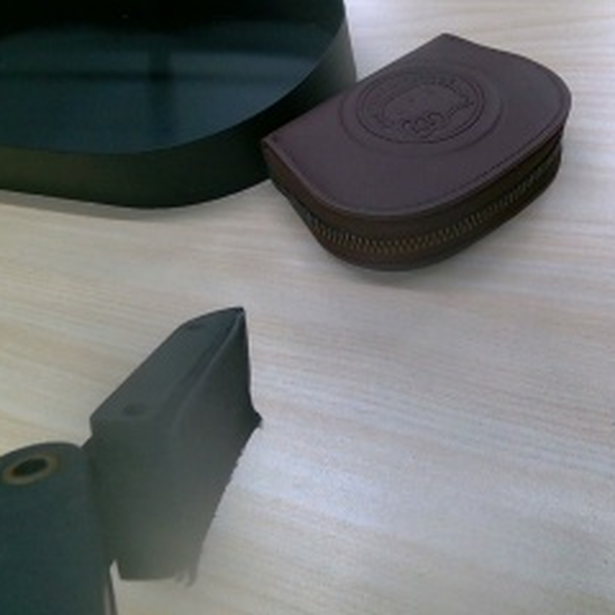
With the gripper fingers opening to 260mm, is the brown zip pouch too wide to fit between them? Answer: nope
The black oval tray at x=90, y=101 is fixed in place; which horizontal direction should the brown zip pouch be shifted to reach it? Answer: left
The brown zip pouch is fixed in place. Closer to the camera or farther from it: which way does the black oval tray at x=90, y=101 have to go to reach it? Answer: closer
